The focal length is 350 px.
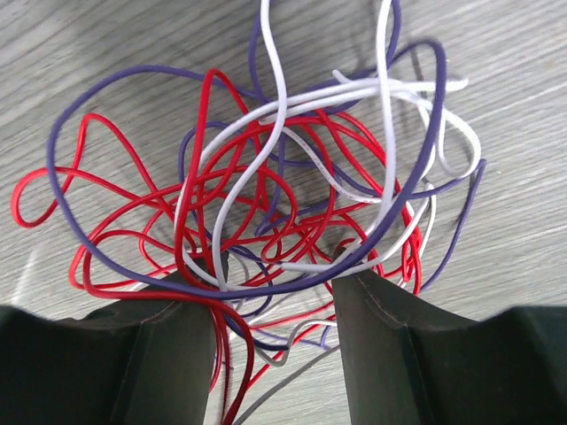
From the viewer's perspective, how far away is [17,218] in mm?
134

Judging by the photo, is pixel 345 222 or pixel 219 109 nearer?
pixel 219 109

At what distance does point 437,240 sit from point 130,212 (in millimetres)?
131

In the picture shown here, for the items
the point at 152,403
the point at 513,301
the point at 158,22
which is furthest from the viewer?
the point at 513,301

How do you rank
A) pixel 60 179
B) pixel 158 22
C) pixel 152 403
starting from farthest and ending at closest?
pixel 60 179, pixel 158 22, pixel 152 403

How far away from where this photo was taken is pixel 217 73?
0.10 m

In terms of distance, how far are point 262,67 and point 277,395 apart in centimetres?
20.9

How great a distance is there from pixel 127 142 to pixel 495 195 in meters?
0.14

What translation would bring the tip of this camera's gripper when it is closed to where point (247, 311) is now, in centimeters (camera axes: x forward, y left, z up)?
(2.7, 1.6, -3.2)

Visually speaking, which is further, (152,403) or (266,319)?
(266,319)

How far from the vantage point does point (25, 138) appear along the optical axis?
0.392 feet

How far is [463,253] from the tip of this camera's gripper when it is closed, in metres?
0.09

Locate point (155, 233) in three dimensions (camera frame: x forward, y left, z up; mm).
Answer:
(146, 55, -9)

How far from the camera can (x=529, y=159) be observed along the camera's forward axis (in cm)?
13.0

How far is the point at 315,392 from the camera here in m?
0.23

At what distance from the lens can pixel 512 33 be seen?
103mm

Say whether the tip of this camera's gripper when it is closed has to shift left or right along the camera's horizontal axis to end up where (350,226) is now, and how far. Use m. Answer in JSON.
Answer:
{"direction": "right", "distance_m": 0.030}

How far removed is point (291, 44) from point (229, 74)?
0.071 ft

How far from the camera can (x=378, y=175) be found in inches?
5.21

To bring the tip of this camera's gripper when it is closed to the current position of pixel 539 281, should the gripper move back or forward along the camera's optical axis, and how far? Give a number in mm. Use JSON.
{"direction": "forward", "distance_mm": 21}

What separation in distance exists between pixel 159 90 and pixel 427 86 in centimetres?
8.4

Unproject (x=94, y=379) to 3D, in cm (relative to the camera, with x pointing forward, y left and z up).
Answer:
(5.2, 2.9, -2.6)

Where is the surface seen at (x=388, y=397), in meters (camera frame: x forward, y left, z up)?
(0.071, -0.021, -0.038)

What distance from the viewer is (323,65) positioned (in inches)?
4.25

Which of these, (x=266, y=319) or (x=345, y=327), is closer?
(x=345, y=327)

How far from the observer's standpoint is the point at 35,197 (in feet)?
0.44
